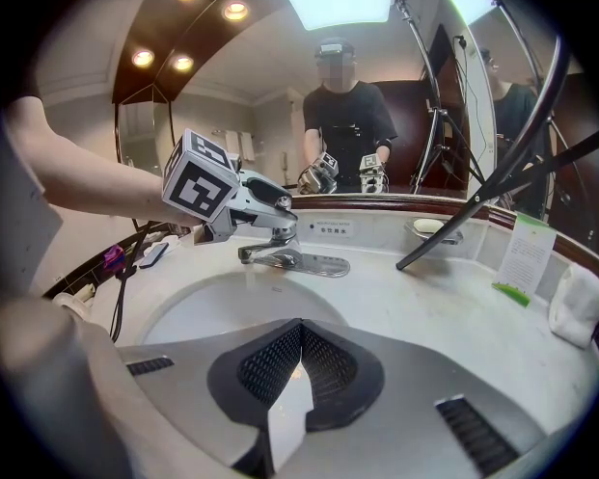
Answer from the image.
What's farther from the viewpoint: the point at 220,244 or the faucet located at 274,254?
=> The point at 220,244 is the more distant one.
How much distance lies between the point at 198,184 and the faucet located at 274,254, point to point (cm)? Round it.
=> I'd say 17 cm.
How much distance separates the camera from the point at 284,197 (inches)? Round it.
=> Its depth is about 10 in.
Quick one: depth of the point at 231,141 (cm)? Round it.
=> Its depth is about 140 cm.
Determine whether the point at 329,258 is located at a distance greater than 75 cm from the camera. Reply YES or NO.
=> NO
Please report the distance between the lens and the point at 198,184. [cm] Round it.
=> The camera is 13 cm from the point at 198,184.
